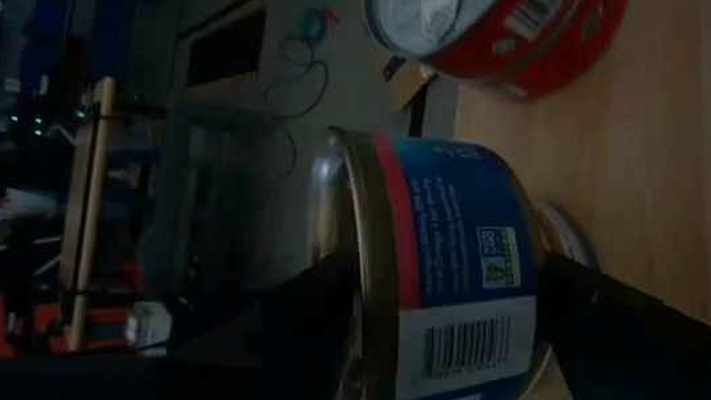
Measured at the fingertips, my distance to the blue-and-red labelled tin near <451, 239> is 26 millimetres.
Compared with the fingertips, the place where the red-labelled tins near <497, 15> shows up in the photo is higher.
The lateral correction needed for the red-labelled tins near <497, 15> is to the right.
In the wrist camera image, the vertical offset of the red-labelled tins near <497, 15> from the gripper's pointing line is 63 millimetres up.
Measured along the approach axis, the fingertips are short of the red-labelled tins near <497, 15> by 51 millimetres.
